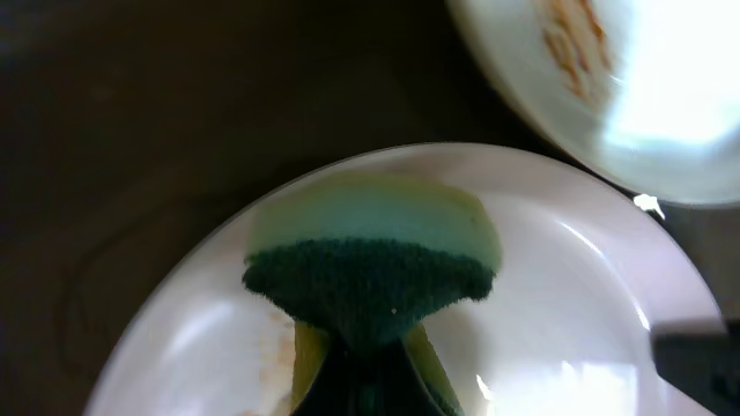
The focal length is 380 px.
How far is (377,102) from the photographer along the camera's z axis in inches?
4.57

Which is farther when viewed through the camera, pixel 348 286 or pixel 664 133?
pixel 664 133

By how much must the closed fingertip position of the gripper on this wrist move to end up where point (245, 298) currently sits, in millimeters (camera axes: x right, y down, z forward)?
(-34, -9, 8)

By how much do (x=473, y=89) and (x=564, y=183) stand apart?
41mm

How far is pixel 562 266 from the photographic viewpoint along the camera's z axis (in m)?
0.123

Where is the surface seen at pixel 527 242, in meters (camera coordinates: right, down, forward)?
(0.050, 0.011, 0.120)

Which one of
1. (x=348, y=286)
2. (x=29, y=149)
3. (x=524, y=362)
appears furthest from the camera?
(x=524, y=362)

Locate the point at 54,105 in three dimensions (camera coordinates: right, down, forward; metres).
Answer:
(-0.086, -0.028, 0.101)

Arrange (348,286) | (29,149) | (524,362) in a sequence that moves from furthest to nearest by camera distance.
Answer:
(524,362)
(29,149)
(348,286)

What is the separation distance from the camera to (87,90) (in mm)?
102

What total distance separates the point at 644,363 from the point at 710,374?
0.017 m

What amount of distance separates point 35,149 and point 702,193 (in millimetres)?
213

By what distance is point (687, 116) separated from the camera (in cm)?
13.3

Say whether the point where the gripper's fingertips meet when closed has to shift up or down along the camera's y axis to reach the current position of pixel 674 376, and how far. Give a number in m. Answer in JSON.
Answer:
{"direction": "down", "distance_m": 0.022}

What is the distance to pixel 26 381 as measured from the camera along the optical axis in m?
0.101

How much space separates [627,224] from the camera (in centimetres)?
12.0

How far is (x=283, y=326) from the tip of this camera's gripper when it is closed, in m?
0.026

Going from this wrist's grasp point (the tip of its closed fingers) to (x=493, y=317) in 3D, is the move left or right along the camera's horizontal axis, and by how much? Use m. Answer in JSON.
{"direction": "right", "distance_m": 0.040}

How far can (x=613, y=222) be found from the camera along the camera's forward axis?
12.0cm

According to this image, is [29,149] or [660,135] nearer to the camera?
[29,149]

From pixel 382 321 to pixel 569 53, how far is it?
109 millimetres

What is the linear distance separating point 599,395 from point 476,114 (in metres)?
0.105

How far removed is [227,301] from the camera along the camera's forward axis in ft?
0.338

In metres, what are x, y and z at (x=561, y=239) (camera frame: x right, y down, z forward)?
(0.062, 0.010, 0.121)

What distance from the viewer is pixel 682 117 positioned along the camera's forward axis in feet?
0.434

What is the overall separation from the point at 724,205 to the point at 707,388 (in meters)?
0.067
